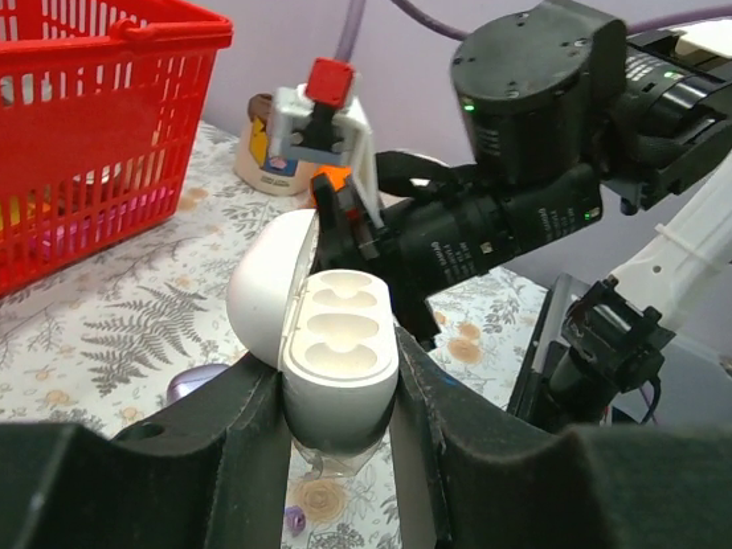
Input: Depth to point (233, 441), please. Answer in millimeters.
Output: 69
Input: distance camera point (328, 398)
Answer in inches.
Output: 3.9
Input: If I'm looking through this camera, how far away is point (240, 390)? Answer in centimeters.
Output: 9.4
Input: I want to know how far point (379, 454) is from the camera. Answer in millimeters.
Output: 445
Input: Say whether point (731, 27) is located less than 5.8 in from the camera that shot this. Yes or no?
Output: No
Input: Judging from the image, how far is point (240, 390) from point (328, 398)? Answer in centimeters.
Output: 1.7
